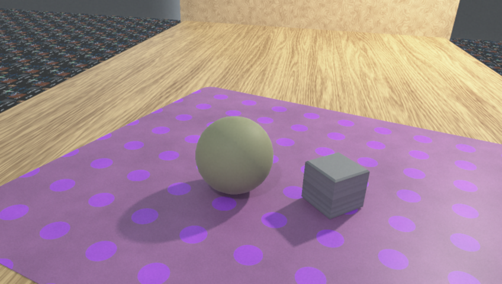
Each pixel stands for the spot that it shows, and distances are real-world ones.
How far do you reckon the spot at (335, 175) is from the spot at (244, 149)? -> 2.5 in
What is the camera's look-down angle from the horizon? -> 26°
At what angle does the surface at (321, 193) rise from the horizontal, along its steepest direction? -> 90°
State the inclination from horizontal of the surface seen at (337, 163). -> 0°
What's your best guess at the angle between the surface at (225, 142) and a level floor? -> 49°
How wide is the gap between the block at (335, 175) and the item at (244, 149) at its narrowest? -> 0.9 in
